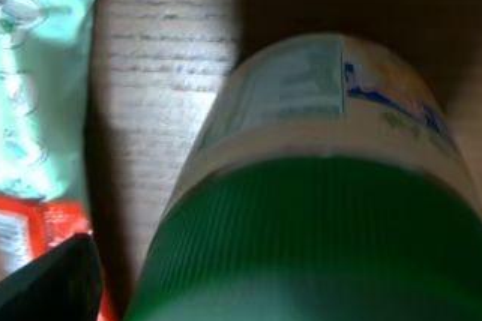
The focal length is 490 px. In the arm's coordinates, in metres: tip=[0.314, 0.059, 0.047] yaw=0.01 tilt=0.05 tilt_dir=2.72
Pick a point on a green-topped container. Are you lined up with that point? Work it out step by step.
Green-topped container: pixel (325, 258)
Spot straight below the gripper: (307, 133)
Error right in the picture ≈ 0.004 m
Error up in the picture ≈ 0.025 m (measured parallel to the ground, though from here the point appears below the landing spot)
Picture right, in the arm's axes = (cos(yaw), sin(yaw)) = (cos(0.01), sin(0.01)) = (1.000, 0.010)
Picture up, in the arm's axes = (-sin(yaw), cos(yaw)) = (-0.010, 1.000)
Move = error right × picture right + error up × picture up = 0.004 × (1.000, 0.010) + 0.025 × (-0.010, 1.000) = (0.004, 0.025) m
Target = tip + move = (0.314, 0.059) + (0.004, 0.025) = (0.318, 0.084) m
Length of the move = √(0.004² + 0.025²) = 0.025 m
Lined up (within 0.02 m)? 0.025 ≥ 0.02, so no
